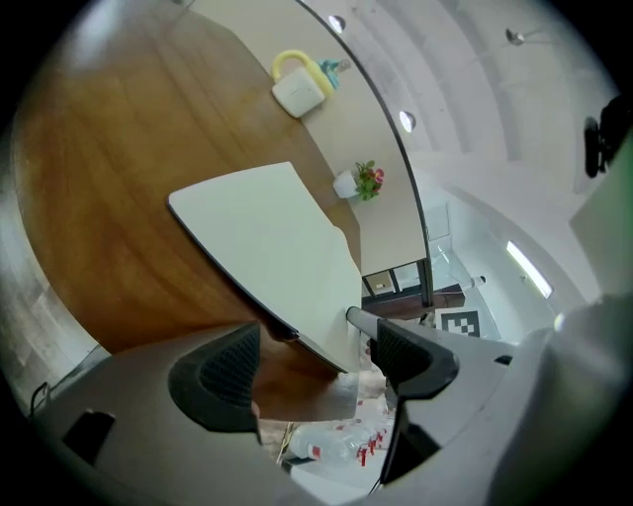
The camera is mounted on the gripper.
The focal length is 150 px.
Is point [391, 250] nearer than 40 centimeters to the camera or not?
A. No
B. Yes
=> A.
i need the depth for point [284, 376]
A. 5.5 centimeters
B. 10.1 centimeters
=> B.
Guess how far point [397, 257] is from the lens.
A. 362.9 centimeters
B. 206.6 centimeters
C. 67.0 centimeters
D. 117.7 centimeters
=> C.
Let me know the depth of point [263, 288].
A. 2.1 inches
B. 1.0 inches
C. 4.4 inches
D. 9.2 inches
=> C.
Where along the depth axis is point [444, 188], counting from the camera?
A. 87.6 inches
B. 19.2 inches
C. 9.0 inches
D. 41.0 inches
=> A.
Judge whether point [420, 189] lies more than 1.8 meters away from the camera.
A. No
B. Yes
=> B.
